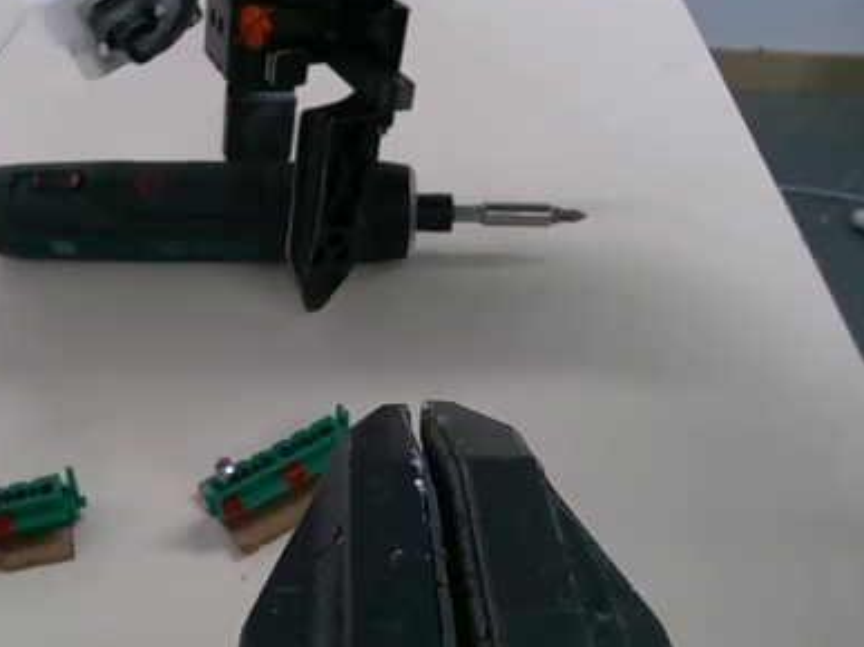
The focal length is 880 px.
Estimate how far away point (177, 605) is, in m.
0.239
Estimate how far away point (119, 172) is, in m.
0.335
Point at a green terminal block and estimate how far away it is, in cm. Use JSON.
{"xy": [244, 487], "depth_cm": 25.4}
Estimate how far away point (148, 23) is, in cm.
26.0
